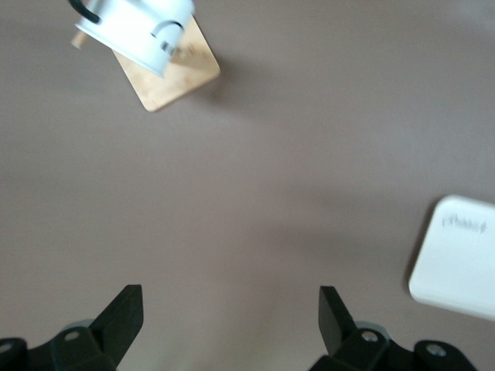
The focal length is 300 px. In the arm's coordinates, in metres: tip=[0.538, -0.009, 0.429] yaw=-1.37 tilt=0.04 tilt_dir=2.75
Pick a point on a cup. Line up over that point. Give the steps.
Cup: pixel (143, 30)
Going straight down, the gripper lands at: (249, 194)
Error right in the picture ~ -0.092 m
Error up in the picture ~ 0.203 m
Picture right, in the arm's axes = (cos(yaw), sin(yaw)) = (cos(-1.37), sin(-1.37)) = (0.199, -0.980)
Picture up, in the arm's axes = (-sin(yaw), cos(yaw)) = (0.980, 0.199)
Move = error right * picture right + error up * picture up = -0.092 * (0.199, -0.980) + 0.203 * (0.980, 0.199) = (0.181, 0.131) m
Goal = tip + move = (0.538, -0.009) + (0.181, 0.131) = (0.719, 0.122) m
Distance to move = sqrt(0.181**2 + 0.131**2) = 0.223 m
Lined up already (within 0.02 m)? 0.223 >= 0.02, so no
